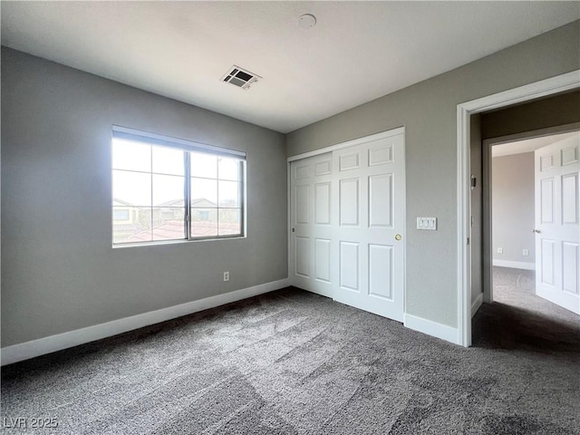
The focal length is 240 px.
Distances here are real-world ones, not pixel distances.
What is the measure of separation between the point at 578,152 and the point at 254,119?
3995 mm

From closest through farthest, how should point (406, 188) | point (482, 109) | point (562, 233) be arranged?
point (482, 109) → point (406, 188) → point (562, 233)

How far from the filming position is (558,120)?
8.70 feet

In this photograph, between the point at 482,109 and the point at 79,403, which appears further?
the point at 482,109

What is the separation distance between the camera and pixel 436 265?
7.81ft

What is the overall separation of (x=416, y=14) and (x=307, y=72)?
37.5 inches

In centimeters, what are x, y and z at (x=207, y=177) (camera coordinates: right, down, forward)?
(-111, -54, 323)

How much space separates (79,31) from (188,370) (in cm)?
267

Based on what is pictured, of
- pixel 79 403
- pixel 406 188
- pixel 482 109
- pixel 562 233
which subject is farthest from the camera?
pixel 562 233

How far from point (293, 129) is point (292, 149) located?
0.32m

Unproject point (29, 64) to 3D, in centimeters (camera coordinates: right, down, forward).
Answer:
(-220, -129, 203)

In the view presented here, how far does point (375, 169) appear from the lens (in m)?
2.90

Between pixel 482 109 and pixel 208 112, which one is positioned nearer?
pixel 482 109

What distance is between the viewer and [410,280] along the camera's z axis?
2553mm

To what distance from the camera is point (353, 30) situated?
1759 mm

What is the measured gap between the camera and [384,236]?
9.30 feet

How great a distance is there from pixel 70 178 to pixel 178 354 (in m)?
1.87

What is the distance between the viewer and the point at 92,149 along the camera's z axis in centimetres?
232

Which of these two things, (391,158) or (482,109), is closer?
(482,109)

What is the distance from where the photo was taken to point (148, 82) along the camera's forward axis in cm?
247

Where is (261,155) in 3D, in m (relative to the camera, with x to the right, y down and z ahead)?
(-0.44, -0.96, 3.72)

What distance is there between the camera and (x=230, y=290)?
11.0 feet

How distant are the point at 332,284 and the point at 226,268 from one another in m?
1.51
